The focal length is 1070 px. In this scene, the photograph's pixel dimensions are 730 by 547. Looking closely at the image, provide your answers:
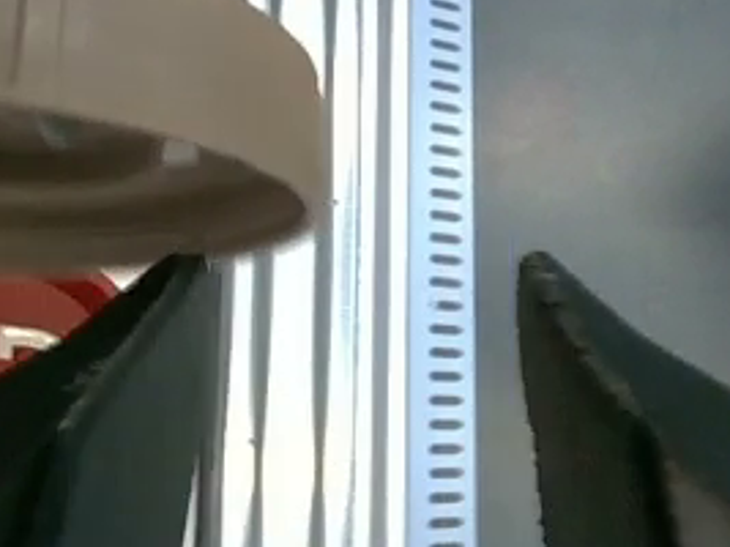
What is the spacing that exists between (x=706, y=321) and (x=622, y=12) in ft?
0.597

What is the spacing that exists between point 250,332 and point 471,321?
4.61 inches

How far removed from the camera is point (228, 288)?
0.465 meters

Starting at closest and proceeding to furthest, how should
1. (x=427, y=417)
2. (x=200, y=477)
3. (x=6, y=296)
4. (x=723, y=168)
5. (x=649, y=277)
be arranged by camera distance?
(x=6, y=296), (x=200, y=477), (x=427, y=417), (x=649, y=277), (x=723, y=168)

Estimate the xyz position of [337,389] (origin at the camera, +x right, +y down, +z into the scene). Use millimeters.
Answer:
(-12, 51, 486)

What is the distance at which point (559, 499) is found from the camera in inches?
4.71

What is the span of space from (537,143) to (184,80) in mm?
461

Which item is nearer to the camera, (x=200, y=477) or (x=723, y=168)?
(x=200, y=477)

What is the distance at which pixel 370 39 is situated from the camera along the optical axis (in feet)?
1.689

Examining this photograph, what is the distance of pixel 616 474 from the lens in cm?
9.1

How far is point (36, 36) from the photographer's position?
0.337 ft

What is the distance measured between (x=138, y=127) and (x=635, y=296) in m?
0.504

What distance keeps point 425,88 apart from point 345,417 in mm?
165

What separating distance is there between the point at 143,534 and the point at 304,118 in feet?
0.181

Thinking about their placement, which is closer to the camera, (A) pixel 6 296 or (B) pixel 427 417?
(A) pixel 6 296

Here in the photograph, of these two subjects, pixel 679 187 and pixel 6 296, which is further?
pixel 679 187

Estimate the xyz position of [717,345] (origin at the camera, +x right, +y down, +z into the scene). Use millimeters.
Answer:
(198, 40, 611)

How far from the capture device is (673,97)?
2.028 ft

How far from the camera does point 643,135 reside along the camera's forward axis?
1.975 feet

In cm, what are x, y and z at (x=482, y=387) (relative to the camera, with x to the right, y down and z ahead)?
(5.6, 5.3, 52.6)

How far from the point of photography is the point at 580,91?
1.907 feet

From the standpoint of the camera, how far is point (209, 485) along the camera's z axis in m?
0.452

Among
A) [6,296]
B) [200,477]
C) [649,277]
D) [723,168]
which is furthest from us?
[723,168]
